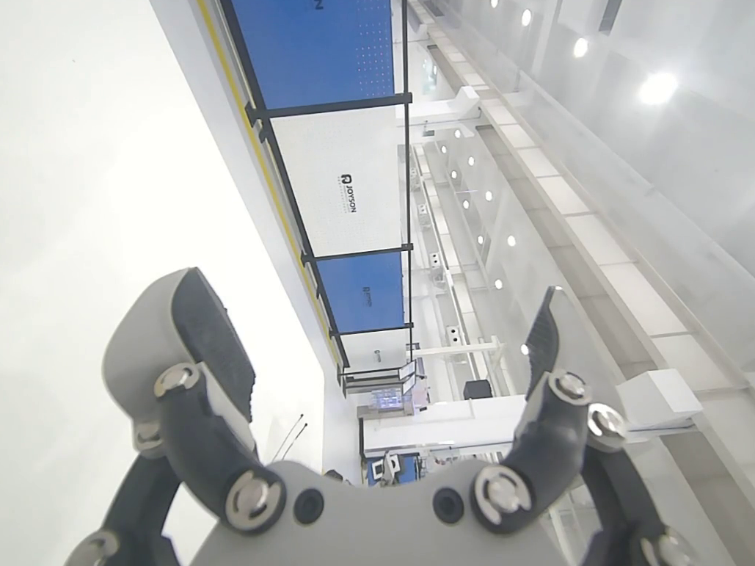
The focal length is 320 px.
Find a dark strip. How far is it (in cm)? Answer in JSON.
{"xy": [395, 99], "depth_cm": 172.3}
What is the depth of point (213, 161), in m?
0.395
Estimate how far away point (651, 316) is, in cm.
312.3
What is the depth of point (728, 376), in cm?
270.8
